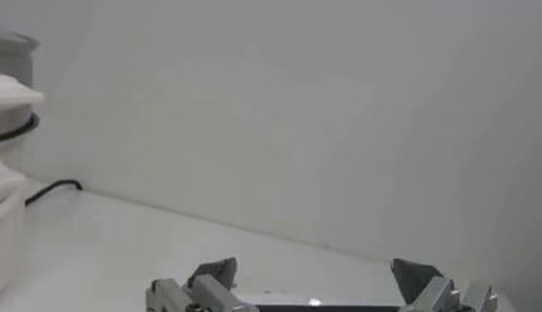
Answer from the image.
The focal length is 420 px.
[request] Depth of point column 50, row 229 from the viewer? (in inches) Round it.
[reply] approx. 20 in
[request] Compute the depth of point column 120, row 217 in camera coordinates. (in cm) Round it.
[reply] approx. 57 cm
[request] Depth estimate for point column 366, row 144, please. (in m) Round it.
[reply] approx. 0.54 m
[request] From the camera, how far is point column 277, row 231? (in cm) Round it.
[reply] approx. 59 cm
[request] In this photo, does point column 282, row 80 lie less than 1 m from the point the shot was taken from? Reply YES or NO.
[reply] YES
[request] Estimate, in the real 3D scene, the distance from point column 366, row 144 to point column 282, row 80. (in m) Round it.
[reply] approx. 0.14 m
